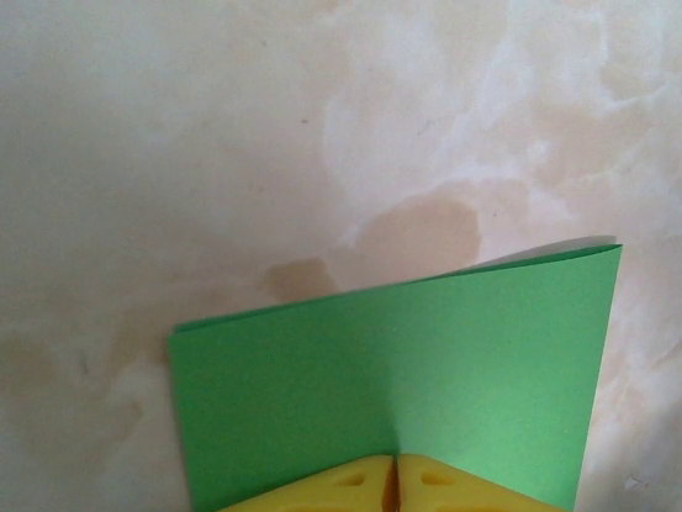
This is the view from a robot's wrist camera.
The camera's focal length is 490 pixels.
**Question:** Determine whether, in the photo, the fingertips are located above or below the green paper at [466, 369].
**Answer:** below

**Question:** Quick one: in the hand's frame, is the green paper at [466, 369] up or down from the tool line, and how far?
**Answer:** up: 0.018 m

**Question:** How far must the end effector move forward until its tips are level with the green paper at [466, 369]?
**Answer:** about 0.010 m

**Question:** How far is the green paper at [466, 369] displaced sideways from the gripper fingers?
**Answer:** right: 0.015 m

